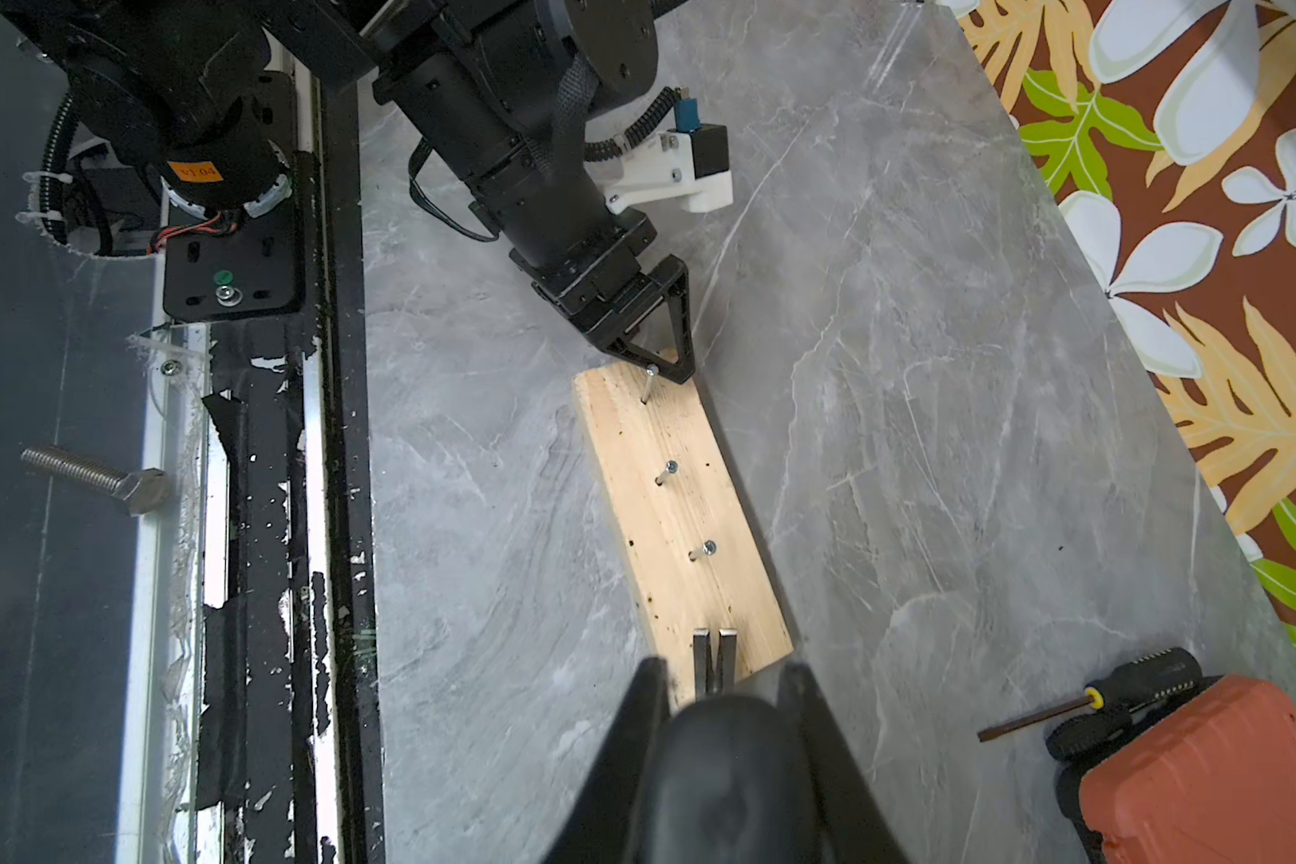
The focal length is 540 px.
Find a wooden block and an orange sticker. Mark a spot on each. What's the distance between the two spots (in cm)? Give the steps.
Wooden block: pixel (712, 592), depth ≈ 33.4 cm
Orange sticker: pixel (190, 170), depth ≈ 32.8 cm
Difference across the image ≈ 40.2 cm
Depth difference = 33.4 - 32.8 = 0.6 cm
Total distance = sqrt(difference across the image^2 + depth difference^2) = sqrt(40.2^2 + 0.6^2) = 40.2 cm
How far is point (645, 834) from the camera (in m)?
0.063
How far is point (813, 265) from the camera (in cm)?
49.8
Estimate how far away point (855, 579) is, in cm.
39.6
